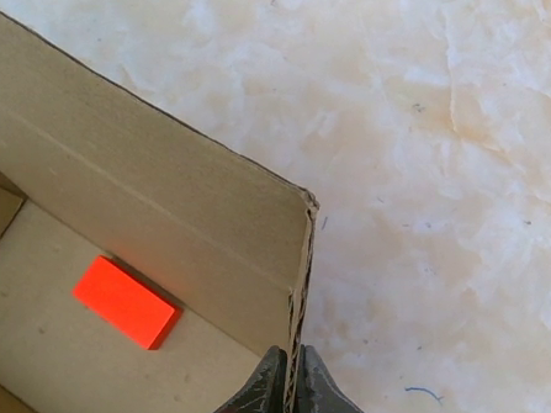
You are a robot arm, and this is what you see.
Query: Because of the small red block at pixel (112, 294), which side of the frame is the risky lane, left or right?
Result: left
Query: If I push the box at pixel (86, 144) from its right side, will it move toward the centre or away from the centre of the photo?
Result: away from the centre
